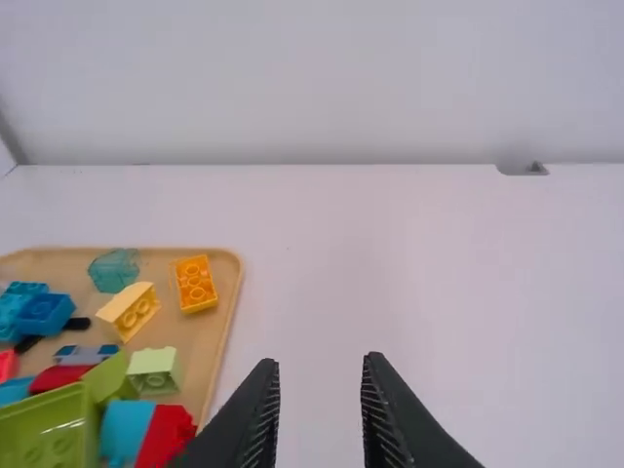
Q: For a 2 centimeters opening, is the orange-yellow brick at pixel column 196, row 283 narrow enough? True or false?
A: false
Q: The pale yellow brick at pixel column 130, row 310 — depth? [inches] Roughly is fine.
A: 13 inches
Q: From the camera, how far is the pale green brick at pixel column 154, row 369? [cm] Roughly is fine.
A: 27 centimeters
